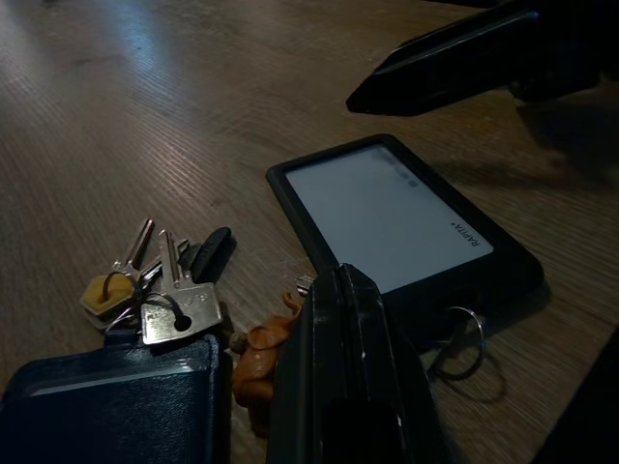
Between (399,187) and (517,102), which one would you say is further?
(517,102)

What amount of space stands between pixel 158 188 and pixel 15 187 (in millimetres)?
91

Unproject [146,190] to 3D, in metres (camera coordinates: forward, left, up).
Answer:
(0.197, 0.086, 0.021)

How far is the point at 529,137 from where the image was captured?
190 millimetres

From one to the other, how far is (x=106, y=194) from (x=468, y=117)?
0.198m

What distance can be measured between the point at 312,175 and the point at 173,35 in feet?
0.956

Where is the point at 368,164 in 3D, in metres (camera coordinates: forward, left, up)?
(0.186, -0.027, 0.032)

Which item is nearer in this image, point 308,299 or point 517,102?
point 308,299

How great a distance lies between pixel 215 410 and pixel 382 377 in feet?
0.206

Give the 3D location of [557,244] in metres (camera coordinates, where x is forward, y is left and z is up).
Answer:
(0.142, -0.092, -0.005)

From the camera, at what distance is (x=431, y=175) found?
0.571ft

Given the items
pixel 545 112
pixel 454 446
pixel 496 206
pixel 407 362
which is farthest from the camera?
pixel 545 112

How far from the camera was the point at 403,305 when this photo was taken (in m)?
0.127

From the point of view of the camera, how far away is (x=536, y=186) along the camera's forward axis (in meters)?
0.165

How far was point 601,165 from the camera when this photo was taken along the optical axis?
6.65 inches

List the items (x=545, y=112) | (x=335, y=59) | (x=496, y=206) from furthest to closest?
(x=335, y=59)
(x=545, y=112)
(x=496, y=206)

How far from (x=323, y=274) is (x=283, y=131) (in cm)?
14.1

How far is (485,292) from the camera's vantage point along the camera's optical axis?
127 millimetres

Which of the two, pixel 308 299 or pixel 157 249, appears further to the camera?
pixel 157 249

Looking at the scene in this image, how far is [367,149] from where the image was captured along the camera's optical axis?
19.6 centimetres

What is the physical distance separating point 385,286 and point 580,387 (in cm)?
6.2

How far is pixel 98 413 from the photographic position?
0.108 meters

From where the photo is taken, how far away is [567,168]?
17.0 cm
